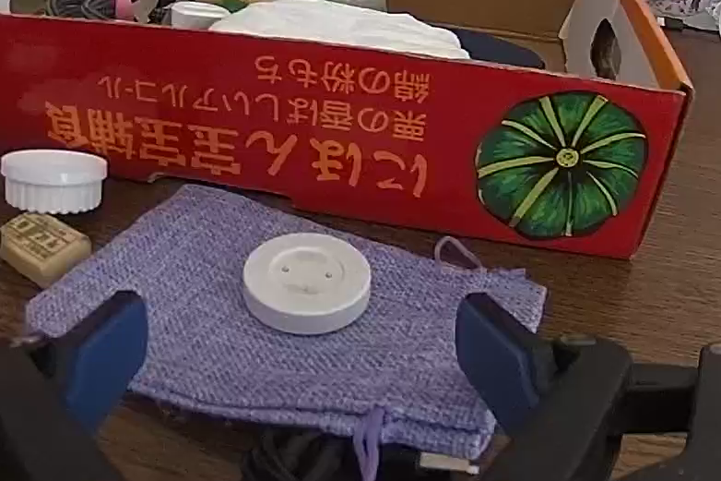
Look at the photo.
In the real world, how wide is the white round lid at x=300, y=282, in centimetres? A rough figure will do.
Around 4cm across.
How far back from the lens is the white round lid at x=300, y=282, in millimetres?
Depth: 209mm.
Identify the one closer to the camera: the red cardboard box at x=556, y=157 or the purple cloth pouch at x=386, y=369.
The purple cloth pouch is nearer the lens.
